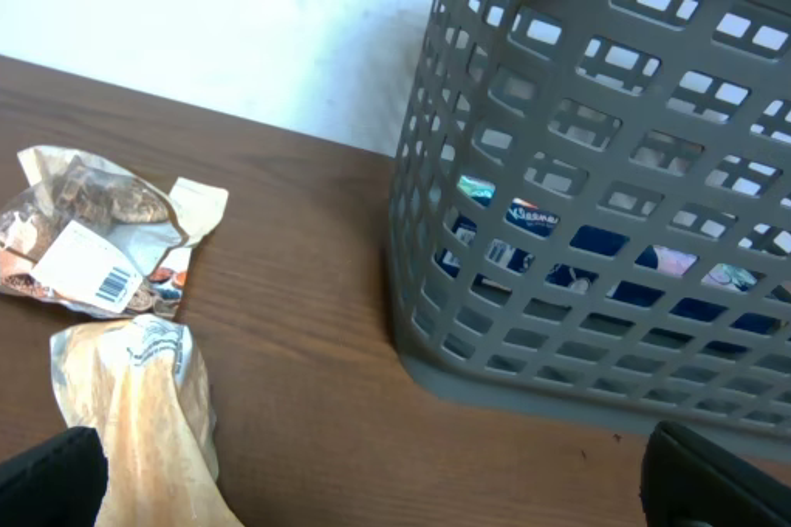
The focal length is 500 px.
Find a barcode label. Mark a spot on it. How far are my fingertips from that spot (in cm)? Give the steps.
Where the fingertips would meet: pixel (337, 458), depth ≈ 9.5 cm
Barcode label: pixel (82, 268), depth ≈ 27.2 cm
Forward = object depth - fingertip depth = 27.2 - 9.5 = 17.7 cm
Right of the fingertips ≈ -14.0 cm
Down from the fingertips ≈ -4.0 cm
Straight-line distance = sqrt(forward^2 + right^2 + down^2) = sqrt(17.7^2 + (-14.0)^2 + (-4.0)^2) = 22.9 cm
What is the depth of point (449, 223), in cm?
25.6
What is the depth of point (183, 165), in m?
0.47
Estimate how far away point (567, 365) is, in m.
0.28
